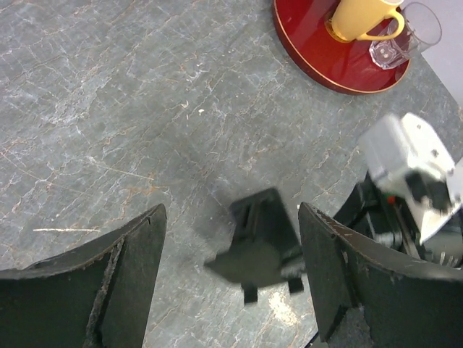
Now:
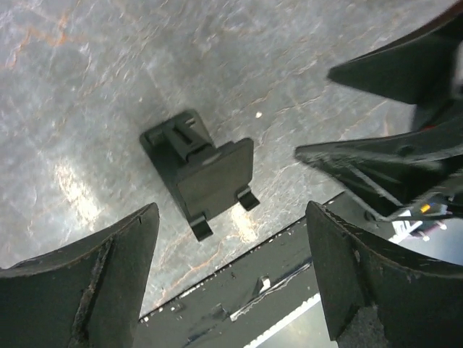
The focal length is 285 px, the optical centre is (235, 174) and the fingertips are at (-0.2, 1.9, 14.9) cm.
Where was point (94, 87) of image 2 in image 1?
[177, 217]
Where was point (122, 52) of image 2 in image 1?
[192, 187]
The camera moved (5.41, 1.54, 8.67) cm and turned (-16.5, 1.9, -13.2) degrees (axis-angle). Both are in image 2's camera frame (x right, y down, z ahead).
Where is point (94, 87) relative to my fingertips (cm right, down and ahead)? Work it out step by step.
In image 1: (177, 217)
Lens distortion: small
Without the rotation = (177, 217) rotated by (16.5, -1.9, 13.2) degrees = (168, 119)
Parallax in x = 168 - 94 = 74 px
Pixels from centre = 168 - 235 = -67 px
Depth = (focal length * move right - pixels from centre * move ahead) / parallax = (285 * 5.41 - (-67) * 8.67) / 74 = (1541.85 - (-580.89)) / 74 = 2122.74 / 74 = 28.7 cm
Right of the camera: about -14.3 cm
Down from the camera: about -8.9 cm
Offset = (right, down, depth) - fingertips = (-14.3, -8.9, 28.7) - (-0.2, 1.9, 14.9) = (-14.1, -10.8, 13.8) cm
Between the fingers? no
